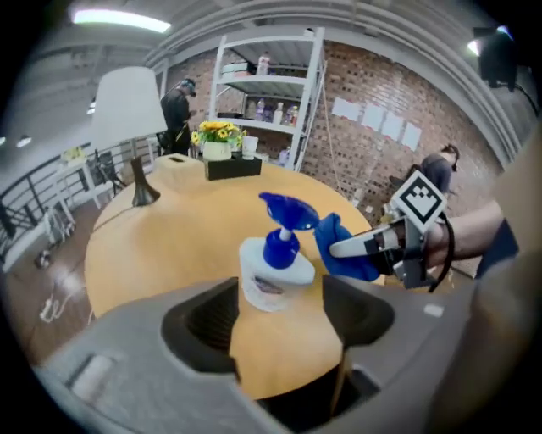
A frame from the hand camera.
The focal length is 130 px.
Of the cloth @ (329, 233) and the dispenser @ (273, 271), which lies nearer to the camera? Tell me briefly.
the dispenser
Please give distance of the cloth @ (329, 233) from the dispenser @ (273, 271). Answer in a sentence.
I'd say 5.4 in.
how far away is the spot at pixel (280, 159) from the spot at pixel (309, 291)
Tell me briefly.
Approximately 48.7 in.
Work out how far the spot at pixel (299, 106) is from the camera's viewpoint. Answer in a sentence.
I'd say 47.5 in.
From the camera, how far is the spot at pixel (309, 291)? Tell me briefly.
7.8 in from the camera.
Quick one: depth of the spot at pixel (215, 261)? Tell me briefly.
Roughly 8.3 in from the viewpoint.
